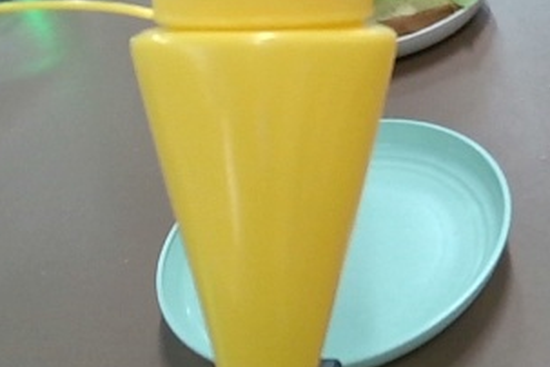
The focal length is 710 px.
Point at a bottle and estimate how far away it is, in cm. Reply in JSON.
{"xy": [265, 62], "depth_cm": 10.0}
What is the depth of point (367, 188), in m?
0.44
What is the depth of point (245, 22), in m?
0.10
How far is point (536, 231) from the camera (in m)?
0.38
